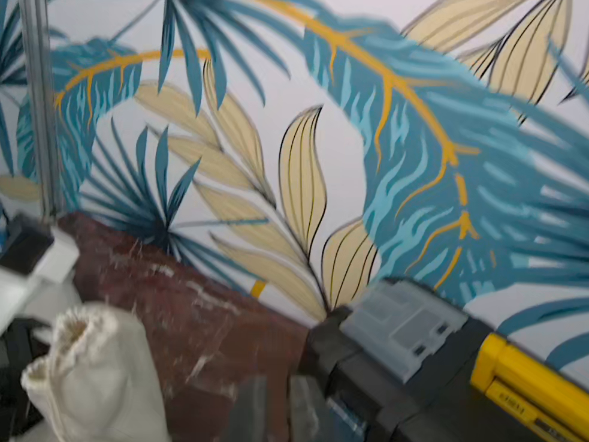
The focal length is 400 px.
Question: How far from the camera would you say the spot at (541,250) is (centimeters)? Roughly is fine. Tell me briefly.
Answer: Along the camera's viewing axis, the spot at (541,250) is 53 cm out.

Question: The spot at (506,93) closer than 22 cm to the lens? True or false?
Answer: false

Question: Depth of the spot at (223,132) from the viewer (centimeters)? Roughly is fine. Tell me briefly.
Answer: The camera is separated from the spot at (223,132) by 65 cm.

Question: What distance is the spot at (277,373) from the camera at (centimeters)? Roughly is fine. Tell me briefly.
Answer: The camera sees the spot at (277,373) at a depth of 61 cm.

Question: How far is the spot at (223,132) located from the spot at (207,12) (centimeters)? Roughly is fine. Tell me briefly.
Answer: The real-world distance between the spot at (223,132) and the spot at (207,12) is approximately 18 cm.

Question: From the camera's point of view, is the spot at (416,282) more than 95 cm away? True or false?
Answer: false

